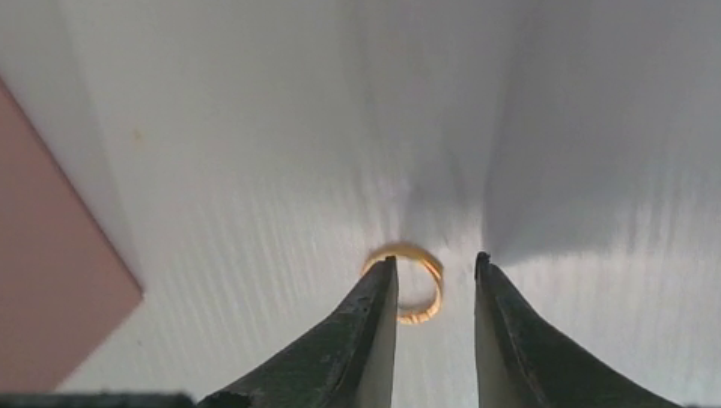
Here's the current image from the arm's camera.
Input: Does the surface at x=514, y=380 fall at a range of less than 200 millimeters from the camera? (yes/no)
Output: Yes.
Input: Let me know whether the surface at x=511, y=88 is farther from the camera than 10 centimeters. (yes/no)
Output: Yes.
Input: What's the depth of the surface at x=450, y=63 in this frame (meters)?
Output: 0.133 meters.
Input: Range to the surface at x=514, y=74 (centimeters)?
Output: 12.9 centimeters.
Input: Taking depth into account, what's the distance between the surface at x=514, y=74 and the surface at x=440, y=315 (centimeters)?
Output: 6.5 centimeters.
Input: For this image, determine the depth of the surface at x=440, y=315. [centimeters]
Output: 16.3 centimeters.
